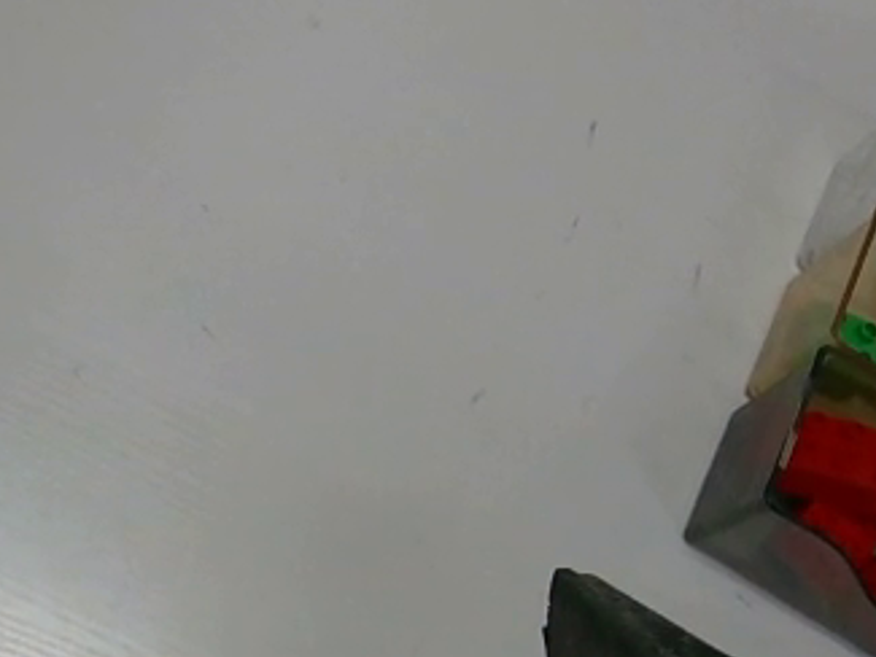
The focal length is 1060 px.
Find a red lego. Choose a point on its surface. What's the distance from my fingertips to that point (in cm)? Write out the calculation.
Where the fingertips would meet: at (253, 588), depth ~ 14.9 cm
Red lego: at (850, 467), depth ~ 43.7 cm
Ahead = object depth - fingertip depth = 43.7 - 14.9 = 28.8 cm
Right of the fingertips ~ 23.6 cm
Down from the fingertips ~ -1.8 cm
Distance = sqrt(ahead**2 + right**2 + down**2) = sqrt(28.8**2 + 23.6**2 + (-1.8)**2) = 37.3 cm
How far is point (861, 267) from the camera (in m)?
0.446
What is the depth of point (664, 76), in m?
0.528
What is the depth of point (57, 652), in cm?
38.4
